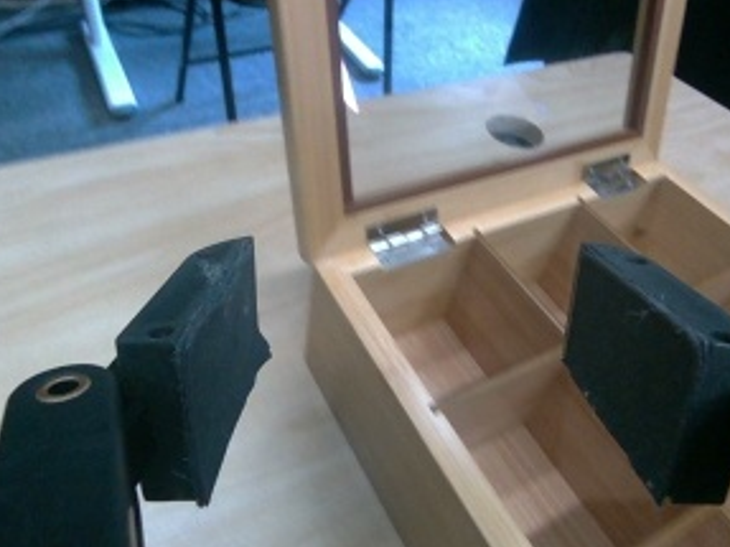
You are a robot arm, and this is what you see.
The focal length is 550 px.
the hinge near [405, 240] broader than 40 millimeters no
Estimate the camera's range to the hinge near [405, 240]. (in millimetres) 252 millimeters
